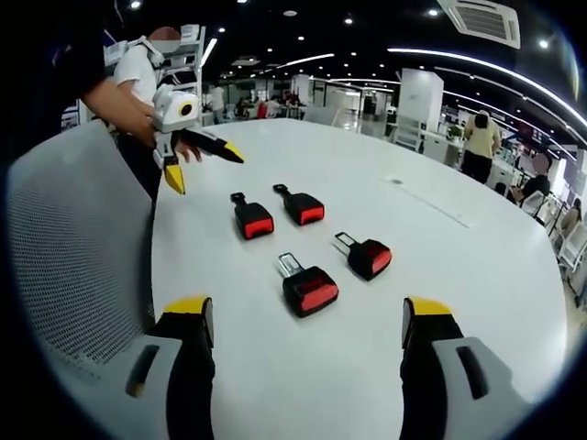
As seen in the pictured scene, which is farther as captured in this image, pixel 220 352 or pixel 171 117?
pixel 171 117

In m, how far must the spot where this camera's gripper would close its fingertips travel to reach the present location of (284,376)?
0.090

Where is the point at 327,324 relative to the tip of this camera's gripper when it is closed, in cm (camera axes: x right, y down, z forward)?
(2.6, 5.5, 6.6)

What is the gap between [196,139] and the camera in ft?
0.957

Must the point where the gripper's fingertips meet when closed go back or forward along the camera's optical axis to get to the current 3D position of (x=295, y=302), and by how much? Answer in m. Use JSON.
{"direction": "forward", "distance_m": 0.067}

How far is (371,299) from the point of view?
22.0 cm

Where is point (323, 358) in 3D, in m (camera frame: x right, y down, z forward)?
(0.023, 0.140, 0.156)

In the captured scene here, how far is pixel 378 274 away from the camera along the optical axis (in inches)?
9.81

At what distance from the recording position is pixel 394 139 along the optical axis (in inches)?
153.07

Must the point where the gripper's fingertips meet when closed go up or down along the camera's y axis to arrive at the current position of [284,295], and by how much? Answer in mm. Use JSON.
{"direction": "down", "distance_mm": 31}

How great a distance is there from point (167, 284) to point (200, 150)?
0.801 ft

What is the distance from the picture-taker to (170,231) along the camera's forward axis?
0.302 metres

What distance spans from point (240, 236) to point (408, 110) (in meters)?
5.385

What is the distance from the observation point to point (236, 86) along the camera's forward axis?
5633 millimetres

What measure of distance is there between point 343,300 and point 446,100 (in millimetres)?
7162

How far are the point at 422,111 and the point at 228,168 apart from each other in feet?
16.617

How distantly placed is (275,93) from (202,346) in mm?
7506

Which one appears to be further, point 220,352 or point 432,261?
point 432,261

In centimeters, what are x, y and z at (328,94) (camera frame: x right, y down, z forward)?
(95.0, -416.6, 554.8)

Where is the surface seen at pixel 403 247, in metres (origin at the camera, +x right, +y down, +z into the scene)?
(0.180, 0.050, 0.305)

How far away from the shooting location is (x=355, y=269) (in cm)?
25.4

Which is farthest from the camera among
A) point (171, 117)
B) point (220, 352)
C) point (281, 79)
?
point (281, 79)

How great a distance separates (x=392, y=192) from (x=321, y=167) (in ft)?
0.780

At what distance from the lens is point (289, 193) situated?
430 millimetres

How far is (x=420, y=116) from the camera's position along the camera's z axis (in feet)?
12.013

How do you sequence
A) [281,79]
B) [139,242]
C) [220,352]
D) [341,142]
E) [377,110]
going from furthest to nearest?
1. [281,79]
2. [377,110]
3. [341,142]
4. [139,242]
5. [220,352]

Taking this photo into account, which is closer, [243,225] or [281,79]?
[243,225]
